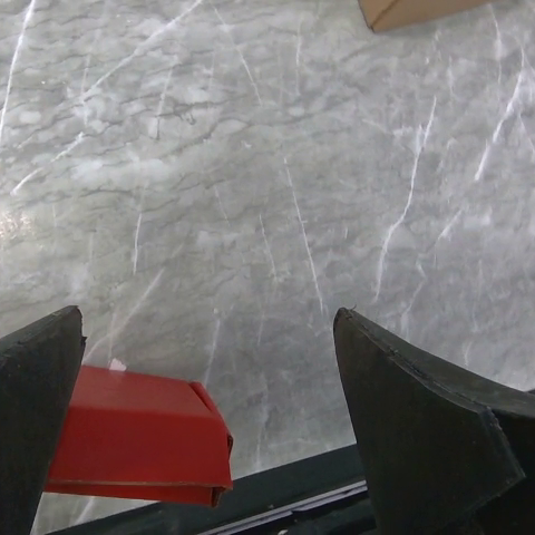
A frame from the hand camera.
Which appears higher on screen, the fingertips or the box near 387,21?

The box near 387,21.

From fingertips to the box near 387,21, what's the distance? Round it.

About 0.22 m.

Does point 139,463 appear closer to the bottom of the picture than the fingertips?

Yes.

